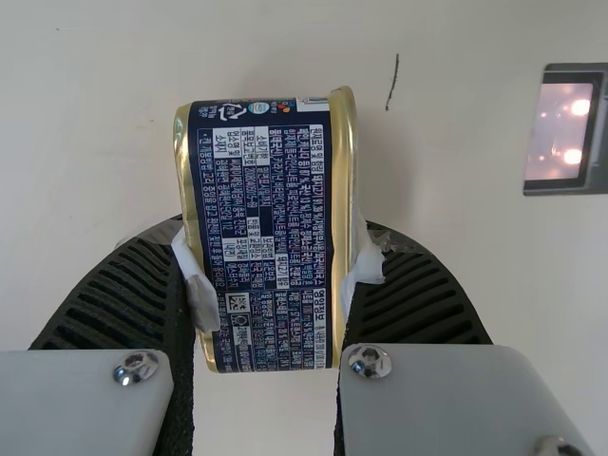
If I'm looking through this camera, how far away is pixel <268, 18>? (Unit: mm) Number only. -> 150
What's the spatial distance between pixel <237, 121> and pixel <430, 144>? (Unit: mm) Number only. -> 106
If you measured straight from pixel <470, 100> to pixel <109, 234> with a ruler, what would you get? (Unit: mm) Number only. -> 177
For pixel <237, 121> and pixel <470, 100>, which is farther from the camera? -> pixel <470, 100>
